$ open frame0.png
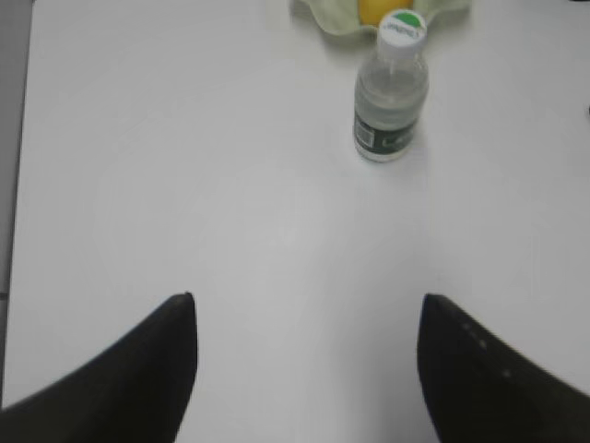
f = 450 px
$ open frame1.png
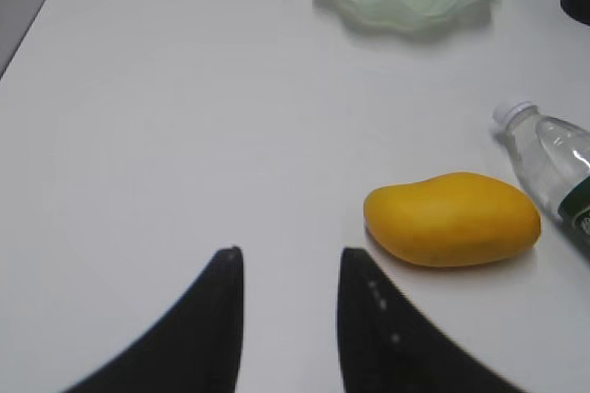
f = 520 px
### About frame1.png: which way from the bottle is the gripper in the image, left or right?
left

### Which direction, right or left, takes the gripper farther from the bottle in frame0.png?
left

